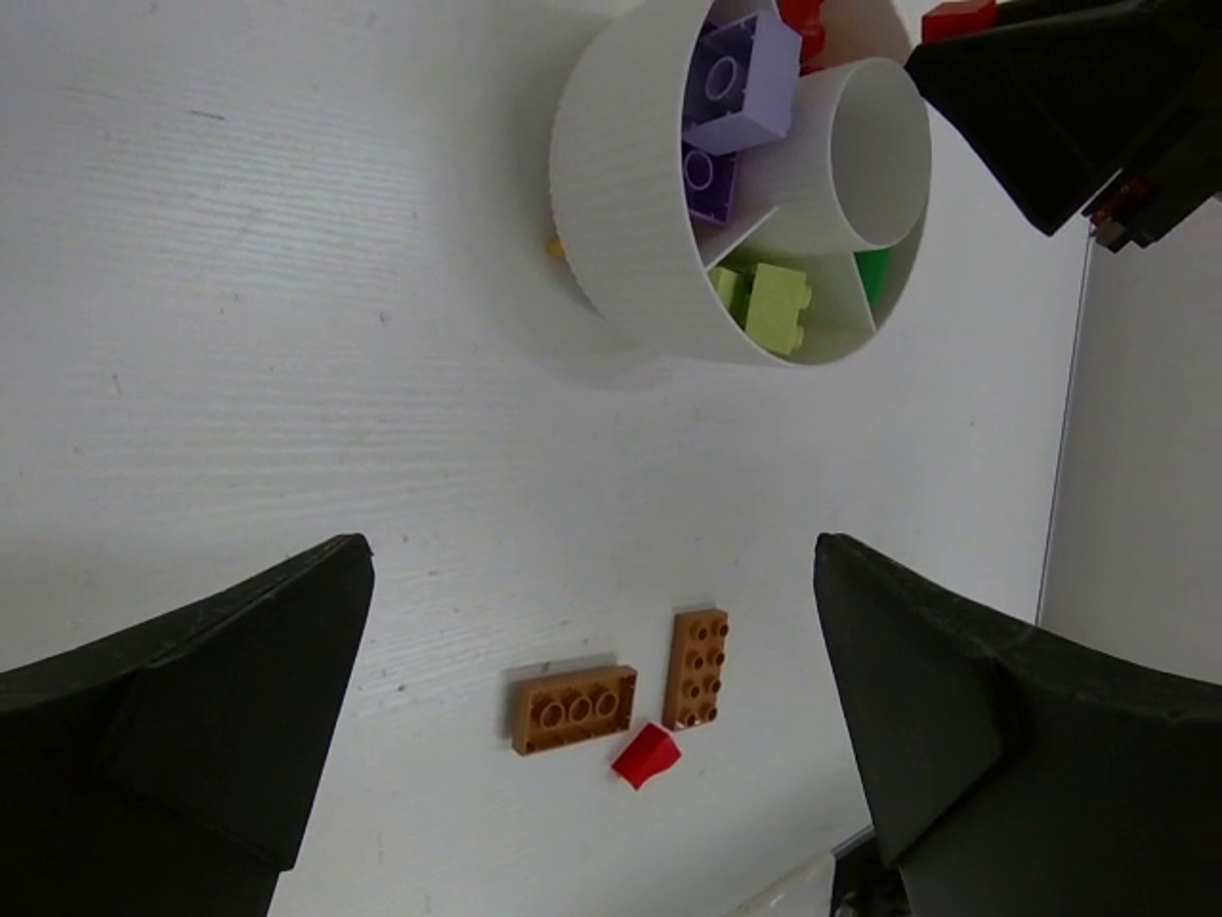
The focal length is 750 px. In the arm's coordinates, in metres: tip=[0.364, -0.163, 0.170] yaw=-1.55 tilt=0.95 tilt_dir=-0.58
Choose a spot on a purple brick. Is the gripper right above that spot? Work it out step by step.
Purple brick: at (711, 176)
Spot straight below the gripper: (332, 464)
Gap right in the picture ≈ 0.104 m
Gap up in the picture ≈ 0.098 m
Picture right, in the arm's axes = (cos(yaw), sin(yaw)) = (cos(-1.55), sin(-1.55)) = (0.021, -1.000)
Picture up, in the arm's axes = (-sin(yaw), cos(yaw)) = (1.000, 0.021)
Move = gap right · picture right + gap up · picture up = 0.104 · (0.021, -1.000) + 0.098 · (1.000, 0.021) = (0.100, -0.102) m
New position = tip + move = (0.364, -0.163) + (0.100, -0.102) = (0.464, -0.265) m
Length of the move = √(0.100² + (-0.102)²) = 0.143 m
Lined up (within 0.02 m)? 0.143 ≥ 0.02, so no
